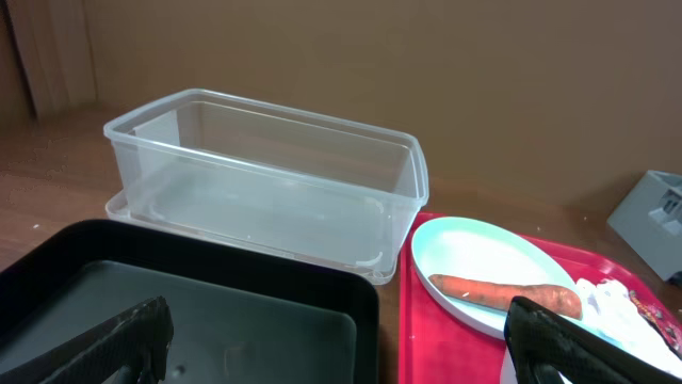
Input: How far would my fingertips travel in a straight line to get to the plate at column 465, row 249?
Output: 367 millimetres.
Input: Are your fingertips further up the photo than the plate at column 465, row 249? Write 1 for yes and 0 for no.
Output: 0.
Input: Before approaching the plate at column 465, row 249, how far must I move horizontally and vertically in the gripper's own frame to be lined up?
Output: Right: 152 millimetres / down: 178 millimetres.
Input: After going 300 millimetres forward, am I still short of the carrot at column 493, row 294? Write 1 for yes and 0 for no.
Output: 0
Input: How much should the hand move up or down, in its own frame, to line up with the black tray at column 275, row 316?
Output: Down: 151 millimetres.
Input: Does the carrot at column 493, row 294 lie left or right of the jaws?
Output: Right.
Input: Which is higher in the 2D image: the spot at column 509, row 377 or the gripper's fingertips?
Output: The gripper's fingertips.
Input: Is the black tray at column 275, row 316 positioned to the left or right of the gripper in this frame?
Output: Left.
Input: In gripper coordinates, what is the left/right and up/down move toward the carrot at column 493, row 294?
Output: Right: 148 millimetres / down: 164 millimetres.
